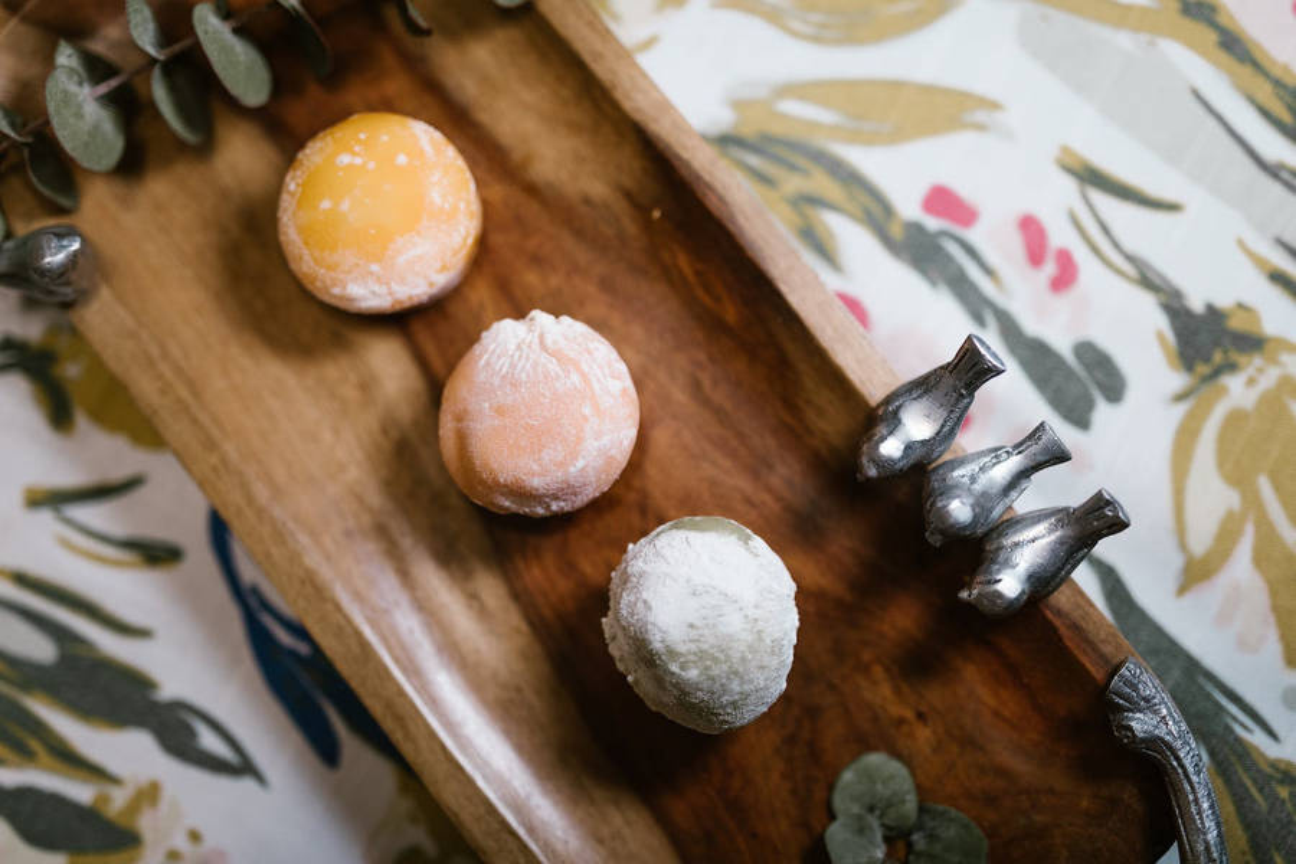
The longest measurement of the silver bird figurine at pixel [1040, 552] is around four centimetres.
In reality, the round dessert ball at pixel [704, 622] is four centimetres wide.
The estimated width of the yellow mochi at pixel [379, 213] is four centimetres.
The depth of the round dessert ball at pixel [704, 622] is twenty-two centimetres.
The silver bird figurine at pixel [1040, 552] is at a depth of twenty-three centimetres.
